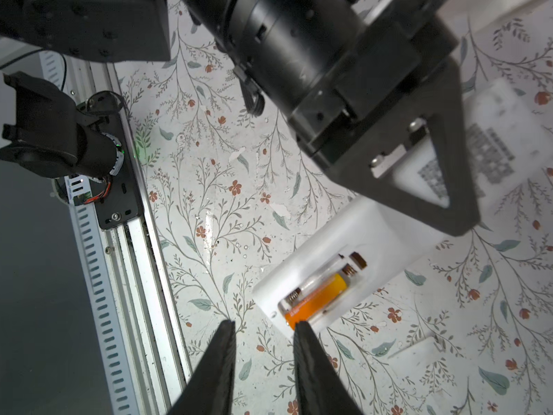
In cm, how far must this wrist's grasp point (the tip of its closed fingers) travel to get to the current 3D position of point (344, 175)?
7.4

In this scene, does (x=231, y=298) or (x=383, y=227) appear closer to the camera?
(x=383, y=227)

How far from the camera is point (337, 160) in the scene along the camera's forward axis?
10.7cm

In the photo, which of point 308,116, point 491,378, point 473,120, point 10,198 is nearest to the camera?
point 308,116

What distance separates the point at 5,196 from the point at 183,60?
1.225 ft

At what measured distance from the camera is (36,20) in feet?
0.316

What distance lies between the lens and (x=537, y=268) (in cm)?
28.6

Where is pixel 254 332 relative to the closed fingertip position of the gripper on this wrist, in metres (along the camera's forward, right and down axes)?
(0.217, -0.025, 0.109)

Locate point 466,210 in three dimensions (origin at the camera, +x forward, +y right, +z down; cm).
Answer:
(12.3, 9.6, 0.1)

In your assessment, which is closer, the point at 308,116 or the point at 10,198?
the point at 308,116

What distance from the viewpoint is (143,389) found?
0.319m

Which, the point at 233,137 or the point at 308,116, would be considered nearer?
the point at 308,116

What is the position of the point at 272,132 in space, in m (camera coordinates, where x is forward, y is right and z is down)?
(0.330, -0.006, -0.101)

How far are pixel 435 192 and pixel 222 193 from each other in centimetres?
26.1

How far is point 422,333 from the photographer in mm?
293

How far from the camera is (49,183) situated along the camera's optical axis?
36.2 cm

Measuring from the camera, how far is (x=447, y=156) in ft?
0.373

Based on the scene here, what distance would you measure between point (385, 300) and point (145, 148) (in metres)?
0.395

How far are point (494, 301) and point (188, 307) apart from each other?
1.255 ft

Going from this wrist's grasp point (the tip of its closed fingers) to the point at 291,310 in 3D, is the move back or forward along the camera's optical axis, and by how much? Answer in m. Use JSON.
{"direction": "forward", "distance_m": 0.055}

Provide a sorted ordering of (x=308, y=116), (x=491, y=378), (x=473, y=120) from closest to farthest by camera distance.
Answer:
(x=308, y=116) < (x=473, y=120) < (x=491, y=378)

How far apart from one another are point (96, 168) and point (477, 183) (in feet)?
1.322

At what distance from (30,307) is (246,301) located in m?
0.348

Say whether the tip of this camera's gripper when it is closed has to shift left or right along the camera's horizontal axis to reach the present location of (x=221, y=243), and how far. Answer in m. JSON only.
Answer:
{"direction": "left", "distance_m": 0.073}

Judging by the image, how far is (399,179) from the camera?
129 mm

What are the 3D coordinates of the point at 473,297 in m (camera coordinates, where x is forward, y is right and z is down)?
(0.291, 0.234, 0.100)

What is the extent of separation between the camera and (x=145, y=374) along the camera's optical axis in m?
0.320
